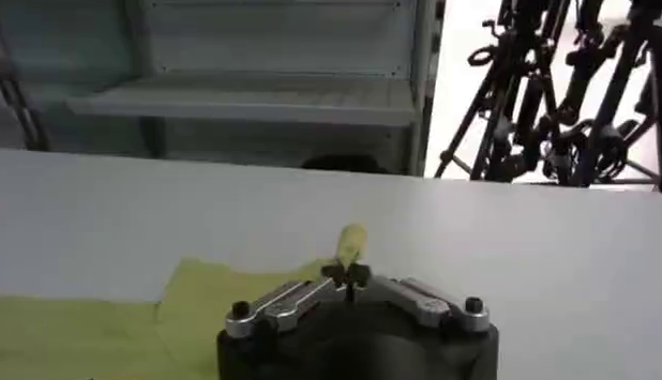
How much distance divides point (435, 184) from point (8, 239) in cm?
37.8

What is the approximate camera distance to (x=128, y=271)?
250mm

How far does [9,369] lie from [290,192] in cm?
23.0

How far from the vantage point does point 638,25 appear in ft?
2.72

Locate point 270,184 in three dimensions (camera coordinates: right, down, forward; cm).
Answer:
(-6.2, -0.5, 36.7)

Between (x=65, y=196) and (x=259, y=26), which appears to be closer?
(x=65, y=196)

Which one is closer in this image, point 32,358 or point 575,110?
point 32,358

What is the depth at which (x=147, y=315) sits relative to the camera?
21.4 cm

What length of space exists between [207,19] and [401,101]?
0.71 metres

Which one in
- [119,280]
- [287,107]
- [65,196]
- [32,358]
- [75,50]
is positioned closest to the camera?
[32,358]

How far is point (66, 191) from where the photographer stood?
35.8 cm

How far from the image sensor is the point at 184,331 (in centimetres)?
20.3

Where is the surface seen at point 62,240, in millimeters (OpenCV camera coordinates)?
(-214, 40, 283)

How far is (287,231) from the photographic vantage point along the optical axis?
291 millimetres

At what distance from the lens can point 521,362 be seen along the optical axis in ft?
0.60

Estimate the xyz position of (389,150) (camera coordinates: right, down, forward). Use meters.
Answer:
(0.201, -0.136, 1.220)

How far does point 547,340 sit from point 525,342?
0.01 metres

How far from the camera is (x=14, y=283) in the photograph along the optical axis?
9.44 inches

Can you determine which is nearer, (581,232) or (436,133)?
(581,232)

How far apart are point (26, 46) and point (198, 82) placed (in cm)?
52.3

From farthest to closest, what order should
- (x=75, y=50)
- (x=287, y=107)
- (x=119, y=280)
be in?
(x=75, y=50), (x=287, y=107), (x=119, y=280)

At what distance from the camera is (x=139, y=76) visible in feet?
3.98

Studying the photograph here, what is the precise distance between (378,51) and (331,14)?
182mm
